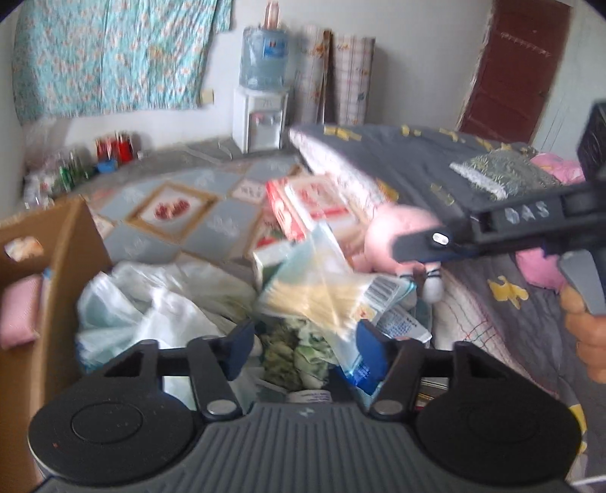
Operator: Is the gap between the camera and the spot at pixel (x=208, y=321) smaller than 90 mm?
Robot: No
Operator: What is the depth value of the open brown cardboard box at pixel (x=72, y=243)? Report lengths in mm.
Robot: Approximately 227 mm
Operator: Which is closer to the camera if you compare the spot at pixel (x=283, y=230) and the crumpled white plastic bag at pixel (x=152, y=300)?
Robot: The crumpled white plastic bag at pixel (x=152, y=300)
